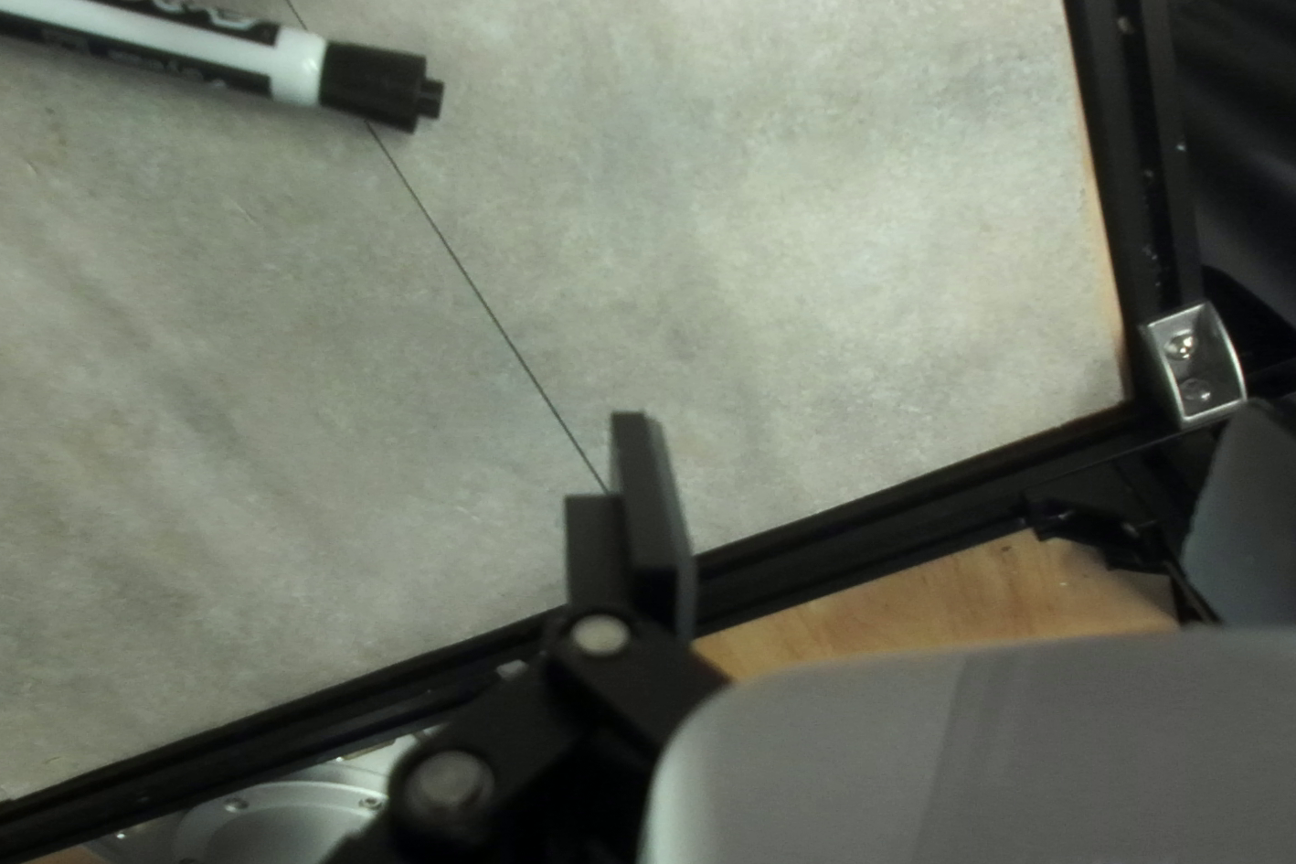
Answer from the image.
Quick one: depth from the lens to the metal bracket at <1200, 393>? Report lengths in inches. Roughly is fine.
~11 in
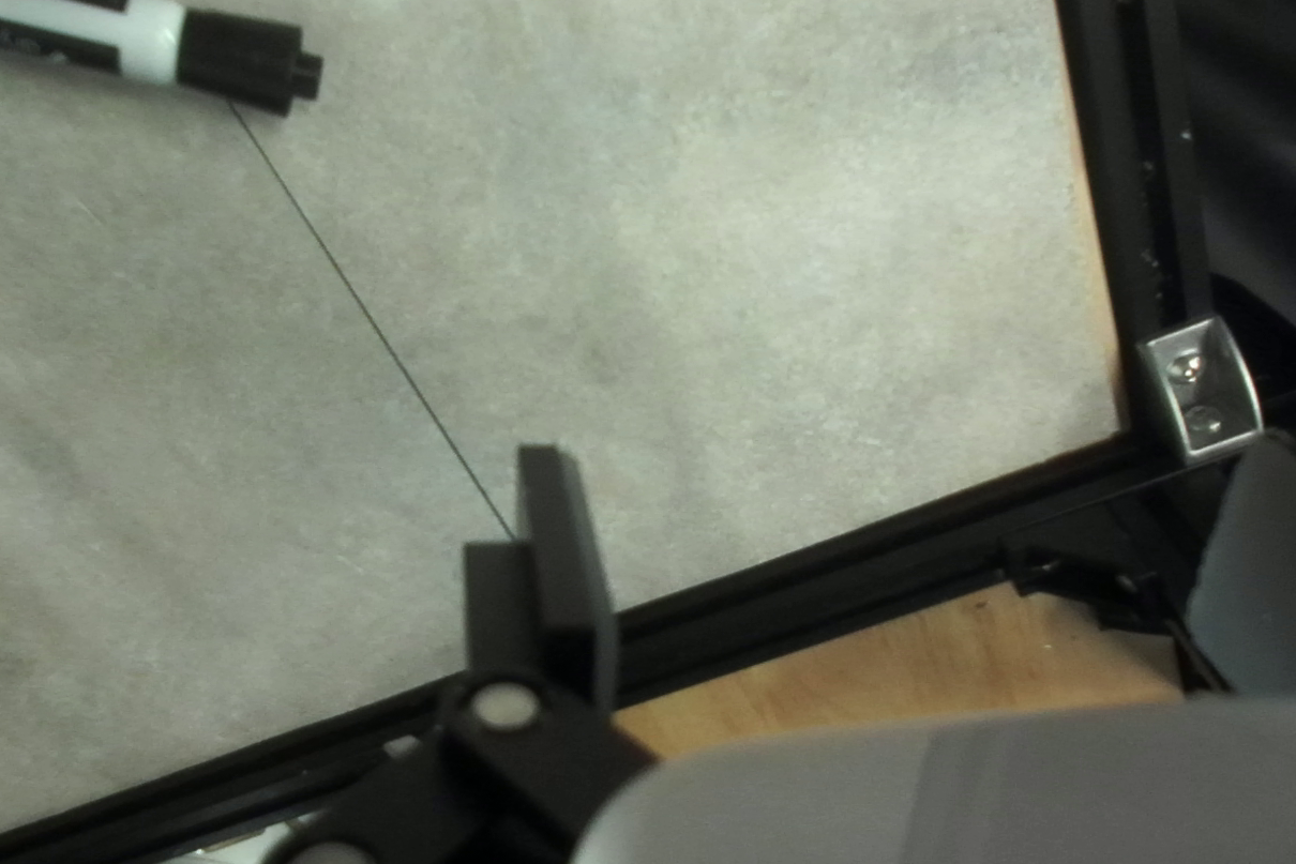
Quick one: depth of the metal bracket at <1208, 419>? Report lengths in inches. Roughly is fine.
~11 in
